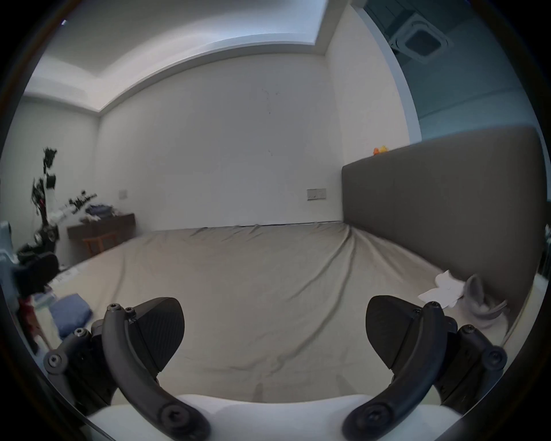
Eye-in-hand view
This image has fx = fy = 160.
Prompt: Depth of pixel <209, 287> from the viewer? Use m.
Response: about 0.503 m

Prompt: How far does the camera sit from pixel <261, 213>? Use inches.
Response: about 57.5 in

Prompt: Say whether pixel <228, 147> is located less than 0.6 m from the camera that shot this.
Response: no

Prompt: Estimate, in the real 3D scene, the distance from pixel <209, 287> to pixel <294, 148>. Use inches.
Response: about 50.5 in

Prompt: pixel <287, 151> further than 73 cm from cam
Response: yes

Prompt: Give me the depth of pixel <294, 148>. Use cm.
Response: about 135.5 cm

